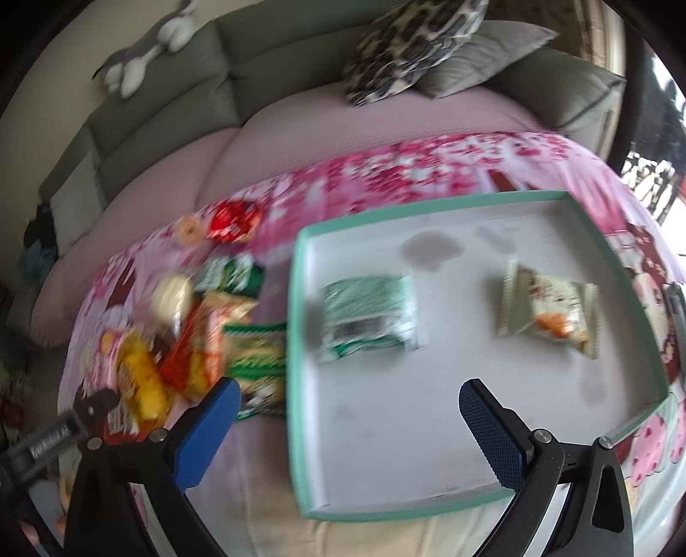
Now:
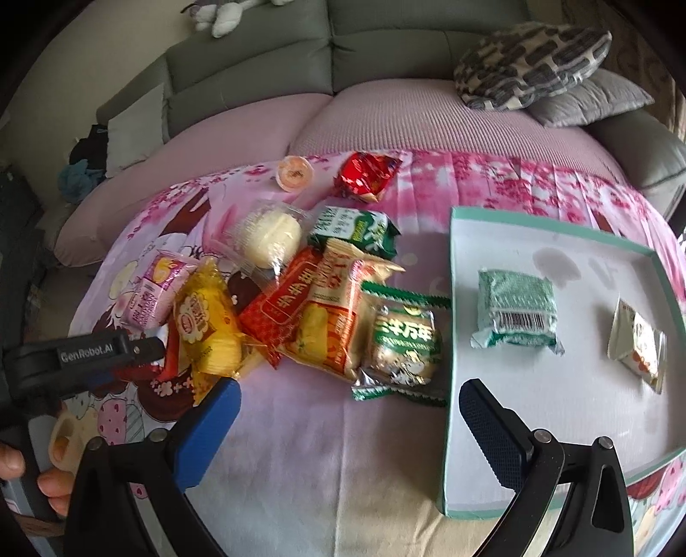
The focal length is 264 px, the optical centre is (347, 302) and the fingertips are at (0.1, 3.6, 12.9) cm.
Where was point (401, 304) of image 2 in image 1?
[251, 338]
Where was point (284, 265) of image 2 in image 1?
[183, 320]
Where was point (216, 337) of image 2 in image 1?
[142, 391]
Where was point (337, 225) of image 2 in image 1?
[210, 278]
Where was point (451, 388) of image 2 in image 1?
[290, 409]
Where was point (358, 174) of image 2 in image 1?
[225, 223]
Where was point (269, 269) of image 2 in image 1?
[171, 327]
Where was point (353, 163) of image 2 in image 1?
[219, 215]
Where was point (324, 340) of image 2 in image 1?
[201, 380]
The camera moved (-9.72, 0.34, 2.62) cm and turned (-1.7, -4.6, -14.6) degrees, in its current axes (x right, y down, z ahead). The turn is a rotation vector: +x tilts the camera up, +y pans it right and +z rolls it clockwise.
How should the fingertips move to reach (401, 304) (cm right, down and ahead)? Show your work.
In image 1: (251, 338)
Lens distortion: small
With the camera's turn undone = (251, 338) rotated by (1.7, 4.6, 14.6) degrees = (270, 307)
Shift in x = 270 − 401 = -131 px
Pixels from centre = 270 − 347 = -77 px
Depth = (focal length × move right − pixels from centre × move ahead) ÷ shift = (264 × (-9.72) − (-77) × 2.62) ÷ (-131) = (-2566.08 − (-201.74)) ÷ (-131) = -2364.34 ÷ (-131) = 18.0 cm
Right of the camera = (x − centre x) × depth ÷ focal length = (401 − 347) × 18.0 ÷ 264 = 3.7 cm
Down from the camera = (y − centre y) × depth ÷ focal length = (304 − 302) × 18.0 ÷ 264 = 0.1 cm
From the fingertips = (right, down, depth) − fingertips = (3.7, 0.1, 18.0) − (0.1, 3.6, 12.9) = (3.6, -3.5, 5.1) cm
Would the fingertips close on that exact spot? no
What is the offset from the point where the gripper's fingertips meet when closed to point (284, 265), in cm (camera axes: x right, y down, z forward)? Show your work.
In image 1: (183, 320)
Lens distortion: too large to triangulate
Depth by eye ≈ 22.9 cm
Right of the camera ≈ -5.6 cm
Down from the camera ≈ -3.3 cm
From the fingertips = (right, down, depth) − fingertips = (-5.6, -3.3, 22.9) − (0.1, 3.6, 12.9) = (-5.7, -6.9, 10.0) cm
Would the fingertips close on that exact spot? no
